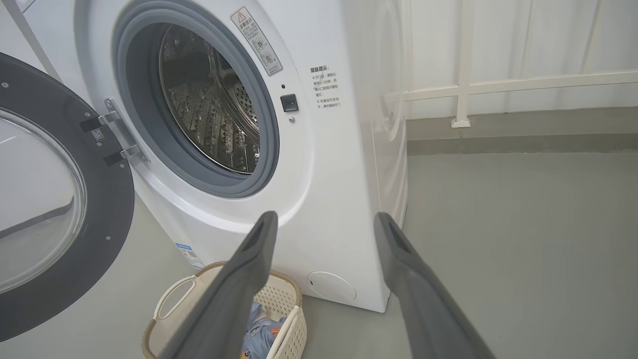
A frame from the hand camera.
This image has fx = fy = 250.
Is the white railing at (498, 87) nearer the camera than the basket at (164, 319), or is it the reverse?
The basket, by the look of it.

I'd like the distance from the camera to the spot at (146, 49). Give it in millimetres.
Roughly 423 millimetres.

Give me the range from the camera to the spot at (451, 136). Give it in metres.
Close to 1.03 metres.

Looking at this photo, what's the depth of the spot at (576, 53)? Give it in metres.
It's about 0.82 metres away.

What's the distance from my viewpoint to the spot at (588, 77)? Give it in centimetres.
Roughly 82 centimetres.

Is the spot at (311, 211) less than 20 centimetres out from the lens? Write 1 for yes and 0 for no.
0

